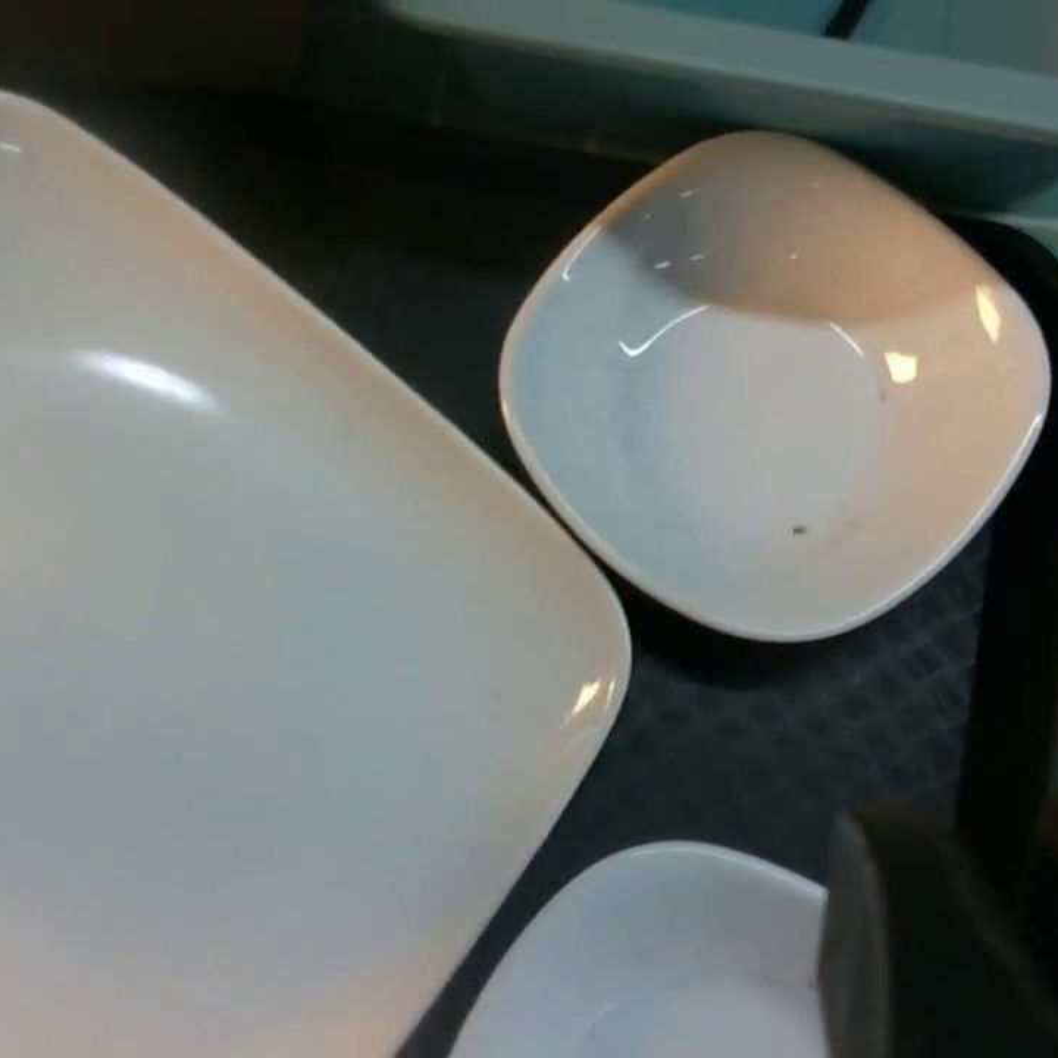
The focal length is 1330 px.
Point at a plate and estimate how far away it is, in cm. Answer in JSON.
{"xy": [776, 362], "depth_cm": 36.8}
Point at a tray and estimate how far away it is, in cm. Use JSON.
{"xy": [977, 703], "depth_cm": 34.6}
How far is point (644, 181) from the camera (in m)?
0.355
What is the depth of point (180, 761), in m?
0.330
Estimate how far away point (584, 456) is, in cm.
34.3
